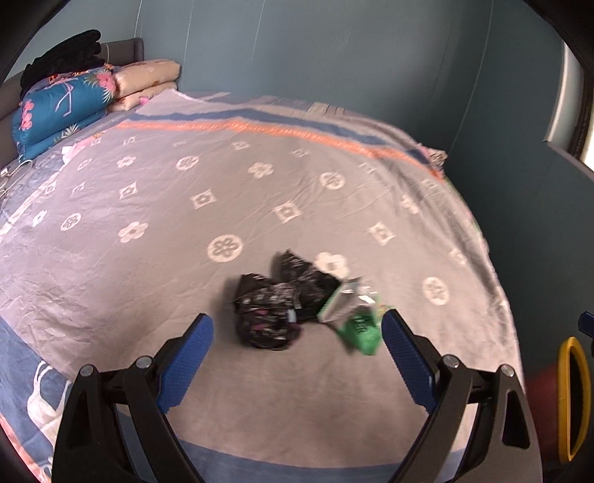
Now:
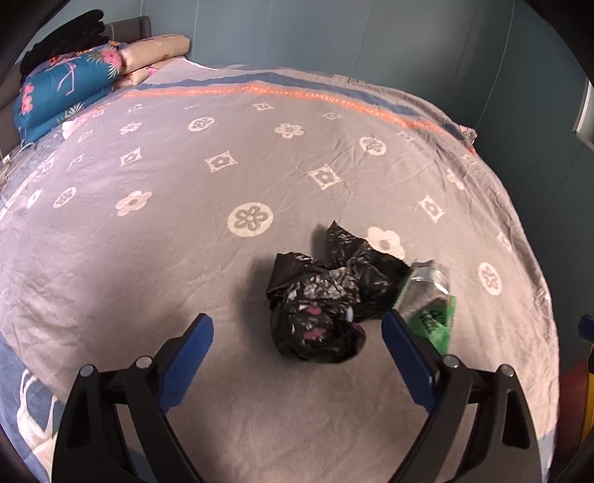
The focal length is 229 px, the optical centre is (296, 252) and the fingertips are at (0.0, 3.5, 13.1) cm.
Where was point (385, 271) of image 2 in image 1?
[324, 286]
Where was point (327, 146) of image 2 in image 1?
[292, 184]
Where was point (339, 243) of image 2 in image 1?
[291, 266]
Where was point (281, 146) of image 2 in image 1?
[252, 185]
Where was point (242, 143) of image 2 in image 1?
[221, 181]
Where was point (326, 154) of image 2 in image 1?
[290, 191]
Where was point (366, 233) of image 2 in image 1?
[316, 257]
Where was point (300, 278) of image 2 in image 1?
[255, 291]
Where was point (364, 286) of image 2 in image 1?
[303, 296]
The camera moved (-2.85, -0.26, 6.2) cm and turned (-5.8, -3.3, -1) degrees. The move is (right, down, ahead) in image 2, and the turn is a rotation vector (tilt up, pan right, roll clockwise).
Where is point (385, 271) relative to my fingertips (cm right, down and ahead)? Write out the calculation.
In image 1: (324, 286)
Lens distortion: too large to triangulate
Estimated depth ~ 15.9 cm
Right of the camera ~ 6.5 cm
Down from the camera ~ 1.4 cm
From the fingertips = (right, down, depth) - fingertips = (6.5, 1.4, 15.9) - (0.0, 3.5, 13.1) = (6.5, -2.1, 2.8) cm
Would closing now pinch that exact spot? no
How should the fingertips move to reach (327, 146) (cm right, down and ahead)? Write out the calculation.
In image 1: (292, 184)
Lens distortion: too large to triangulate
Estimated depth ~ 30.2 cm
Right of the camera ~ 4.4 cm
Down from the camera ~ -15.1 cm
From the fingertips = (right, down, depth) - fingertips = (4.4, -15.1, 30.2) - (0.0, 3.5, 13.1) = (4.4, -18.6, 17.1) cm
Would closing now pinch that exact spot? no
